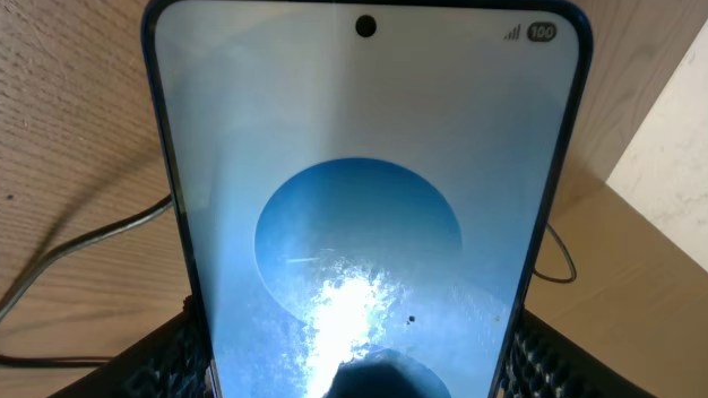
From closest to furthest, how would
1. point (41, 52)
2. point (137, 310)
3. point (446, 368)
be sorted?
1. point (446, 368)
2. point (41, 52)
3. point (137, 310)

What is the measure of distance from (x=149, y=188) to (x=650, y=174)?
77.9 cm

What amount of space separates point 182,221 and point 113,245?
14.6 centimetres

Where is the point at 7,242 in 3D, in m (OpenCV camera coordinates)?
(-0.149, 0.019, 0.159)

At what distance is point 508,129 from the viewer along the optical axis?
0.225ft

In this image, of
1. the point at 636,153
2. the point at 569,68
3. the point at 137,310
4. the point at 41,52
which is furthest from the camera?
the point at 636,153

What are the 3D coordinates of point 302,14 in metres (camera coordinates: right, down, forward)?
(-0.009, -0.031, 0.062)

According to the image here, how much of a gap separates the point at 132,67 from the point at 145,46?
0.259 ft

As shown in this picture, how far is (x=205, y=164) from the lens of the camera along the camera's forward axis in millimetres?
72

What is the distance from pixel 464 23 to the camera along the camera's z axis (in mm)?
61

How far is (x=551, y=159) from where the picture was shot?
0.070 metres

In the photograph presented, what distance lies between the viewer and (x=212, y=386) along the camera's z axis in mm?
95

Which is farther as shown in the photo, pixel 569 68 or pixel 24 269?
pixel 24 269

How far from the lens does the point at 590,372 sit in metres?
0.064

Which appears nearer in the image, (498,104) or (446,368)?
(498,104)

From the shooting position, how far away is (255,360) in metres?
0.093

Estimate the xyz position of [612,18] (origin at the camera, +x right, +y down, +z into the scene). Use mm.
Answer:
(190, -132, 264)

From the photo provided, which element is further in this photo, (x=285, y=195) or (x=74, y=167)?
(x=74, y=167)

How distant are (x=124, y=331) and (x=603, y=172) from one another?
800mm

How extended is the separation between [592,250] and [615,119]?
0.406 m

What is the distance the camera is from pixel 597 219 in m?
0.785

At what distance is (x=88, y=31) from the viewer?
11.4 cm

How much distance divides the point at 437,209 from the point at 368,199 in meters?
0.014
